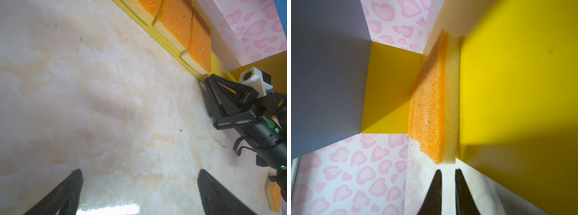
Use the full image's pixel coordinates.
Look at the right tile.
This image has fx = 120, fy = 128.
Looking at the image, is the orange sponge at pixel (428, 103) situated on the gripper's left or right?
Left

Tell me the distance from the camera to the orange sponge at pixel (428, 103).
13.8 centimeters

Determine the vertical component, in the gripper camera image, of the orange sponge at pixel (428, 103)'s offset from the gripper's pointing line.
Up 2.9 centimeters

